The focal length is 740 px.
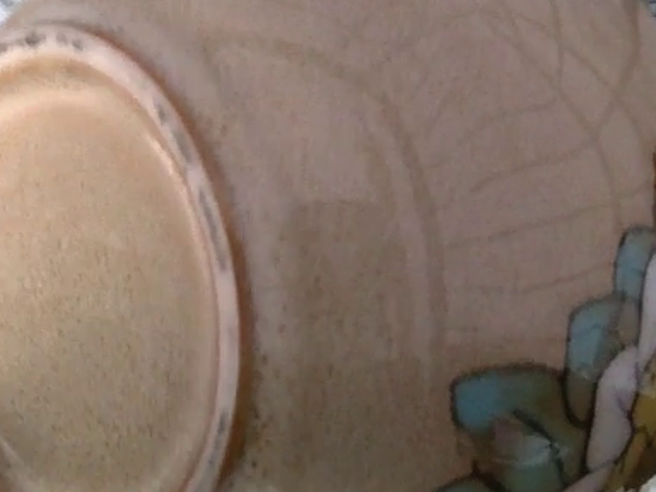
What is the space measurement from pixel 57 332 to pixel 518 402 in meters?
0.045

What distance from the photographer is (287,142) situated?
0.198 feet

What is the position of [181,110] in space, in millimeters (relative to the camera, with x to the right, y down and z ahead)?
(-12, -11, 61)

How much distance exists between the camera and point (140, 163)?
2.49 inches

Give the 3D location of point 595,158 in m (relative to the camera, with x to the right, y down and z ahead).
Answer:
(0.025, -0.008, 0.069)

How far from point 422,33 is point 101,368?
43mm

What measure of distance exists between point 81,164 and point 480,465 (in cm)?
4.5

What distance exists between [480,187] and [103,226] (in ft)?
0.112

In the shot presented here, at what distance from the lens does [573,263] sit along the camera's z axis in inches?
2.61

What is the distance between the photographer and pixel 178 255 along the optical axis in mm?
62

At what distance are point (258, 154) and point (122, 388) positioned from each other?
0.026 metres

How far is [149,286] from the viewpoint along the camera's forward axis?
65 millimetres

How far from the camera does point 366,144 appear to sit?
61mm

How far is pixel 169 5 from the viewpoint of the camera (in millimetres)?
65

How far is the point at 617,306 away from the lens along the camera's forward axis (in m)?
0.069

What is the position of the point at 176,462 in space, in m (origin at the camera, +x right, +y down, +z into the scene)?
(-0.014, 0.019, 0.065)

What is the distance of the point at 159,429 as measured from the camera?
2.60 inches

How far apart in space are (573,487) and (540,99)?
0.036 m
